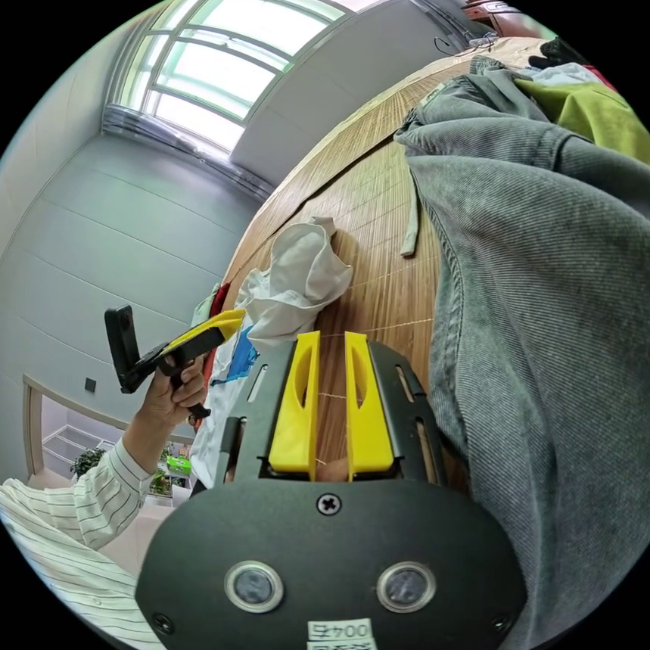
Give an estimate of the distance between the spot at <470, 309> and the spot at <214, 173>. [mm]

The distance is about 3016 millimeters.

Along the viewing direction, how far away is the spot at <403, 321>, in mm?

I'd estimate 181 millimeters.

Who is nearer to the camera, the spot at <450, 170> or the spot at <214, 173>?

The spot at <450, 170>, it seems.

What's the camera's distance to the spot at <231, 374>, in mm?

Approximately 496 millimeters.

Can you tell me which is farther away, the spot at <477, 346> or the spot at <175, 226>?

The spot at <175, 226> is deeper.

